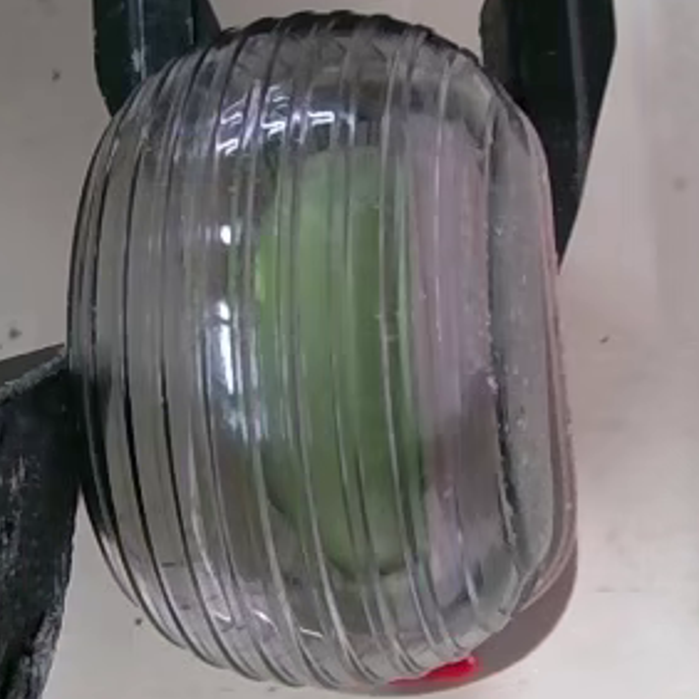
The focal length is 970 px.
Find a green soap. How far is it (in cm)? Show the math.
Location: (335, 387)
Endpoints: (327, 152), (348, 573)
Span in pixels = √((348 − 327)² + (573 − 152)²) = 422 px
Real span ≈ 3.8 cm
Depth = focal length × real span ÷ span in pixels = 970 × 3.8 ÷ 422 = 8.7 cm
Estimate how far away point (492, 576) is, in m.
0.092
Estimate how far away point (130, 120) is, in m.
0.103
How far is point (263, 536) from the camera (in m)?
0.088
